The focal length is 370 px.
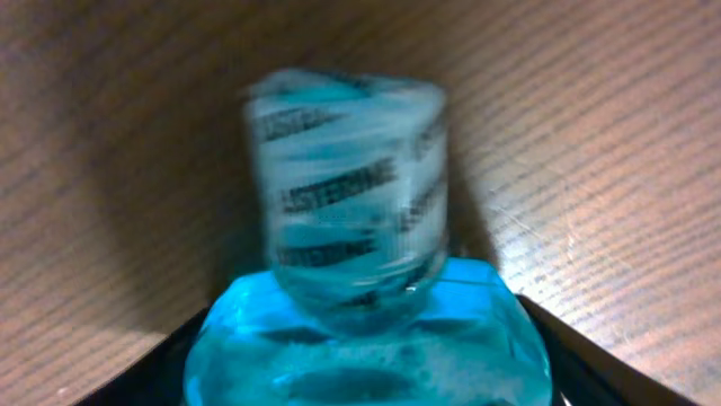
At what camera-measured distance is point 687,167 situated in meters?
0.09

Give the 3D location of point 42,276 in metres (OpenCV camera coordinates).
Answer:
(-0.078, 0.019, 0.090)

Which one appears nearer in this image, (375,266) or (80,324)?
(375,266)

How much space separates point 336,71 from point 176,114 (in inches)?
1.42

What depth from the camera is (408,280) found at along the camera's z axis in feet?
0.23

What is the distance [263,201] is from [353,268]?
31 millimetres

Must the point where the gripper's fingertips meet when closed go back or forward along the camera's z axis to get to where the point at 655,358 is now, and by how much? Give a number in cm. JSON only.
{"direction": "forward", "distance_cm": 2.2}

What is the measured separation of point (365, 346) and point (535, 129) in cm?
6.4

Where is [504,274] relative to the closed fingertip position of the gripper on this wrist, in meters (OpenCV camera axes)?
(0.041, -0.015, 0.006)

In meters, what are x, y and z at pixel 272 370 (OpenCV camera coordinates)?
(-0.015, 0.029, 0.063)

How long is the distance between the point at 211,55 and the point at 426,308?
0.07 m

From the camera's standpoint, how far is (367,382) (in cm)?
6.2

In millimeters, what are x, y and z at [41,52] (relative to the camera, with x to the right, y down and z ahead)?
(-64, -30, 73)

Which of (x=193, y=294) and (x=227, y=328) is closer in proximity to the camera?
(x=227, y=328)

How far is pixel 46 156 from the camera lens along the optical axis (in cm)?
8.0

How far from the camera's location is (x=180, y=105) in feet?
0.26

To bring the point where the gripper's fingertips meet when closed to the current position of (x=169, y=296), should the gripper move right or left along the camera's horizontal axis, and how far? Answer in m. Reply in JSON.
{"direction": "left", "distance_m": 0.048}

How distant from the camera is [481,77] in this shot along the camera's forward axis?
0.269 feet

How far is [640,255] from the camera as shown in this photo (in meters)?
0.10

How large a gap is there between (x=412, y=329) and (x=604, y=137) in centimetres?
6.8

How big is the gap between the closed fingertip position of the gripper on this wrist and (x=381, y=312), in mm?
29

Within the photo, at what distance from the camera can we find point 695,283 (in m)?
0.11

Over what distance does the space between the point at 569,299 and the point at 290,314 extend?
83mm

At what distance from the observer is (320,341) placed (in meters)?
0.07
